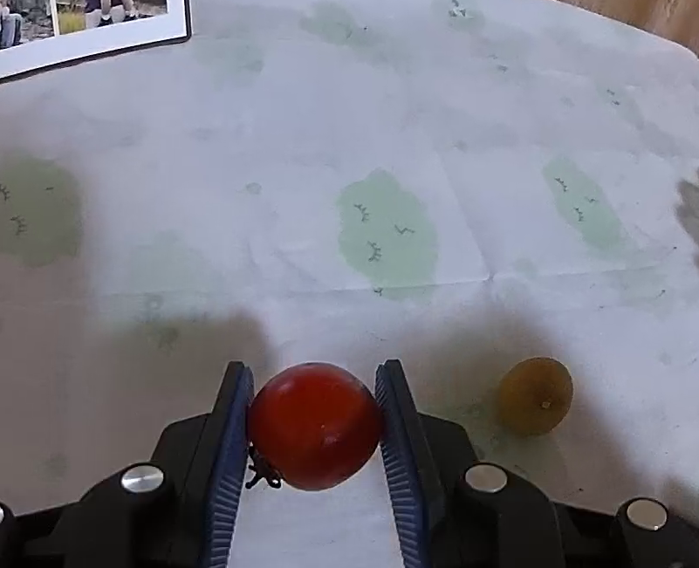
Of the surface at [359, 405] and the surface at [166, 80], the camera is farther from the surface at [166, 80].
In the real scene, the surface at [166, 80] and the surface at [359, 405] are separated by 228 mm, point to point.
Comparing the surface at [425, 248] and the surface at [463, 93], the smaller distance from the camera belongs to the surface at [425, 248].
